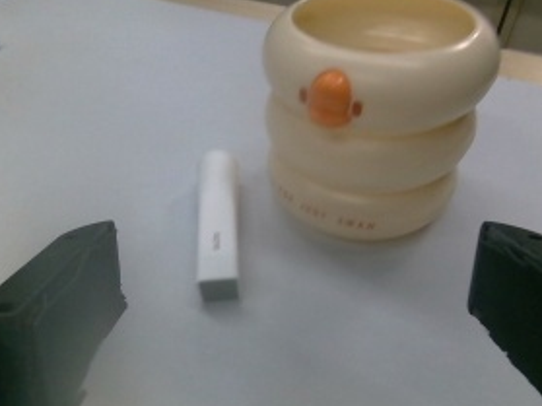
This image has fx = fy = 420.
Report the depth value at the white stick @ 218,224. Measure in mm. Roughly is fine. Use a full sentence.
The estimated depth of the white stick @ 218,224 from the camera is 206 millimetres.

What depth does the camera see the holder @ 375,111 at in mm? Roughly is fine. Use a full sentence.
The distance between the lens and the holder @ 375,111 is 164 millimetres.

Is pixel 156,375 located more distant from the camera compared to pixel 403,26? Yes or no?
No

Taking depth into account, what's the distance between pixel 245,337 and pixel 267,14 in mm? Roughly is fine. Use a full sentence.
distance from pixel 245,337 to pixel 267,14 is roughly 437 millimetres

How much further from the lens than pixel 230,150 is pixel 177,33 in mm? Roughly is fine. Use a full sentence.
Depth-wise, pixel 177,33 exceeds pixel 230,150 by 145 millimetres.

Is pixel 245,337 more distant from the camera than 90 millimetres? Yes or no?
Yes

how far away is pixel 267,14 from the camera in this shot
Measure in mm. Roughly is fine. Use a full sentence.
Pixel 267,14 appears at a camera distance of 515 millimetres.

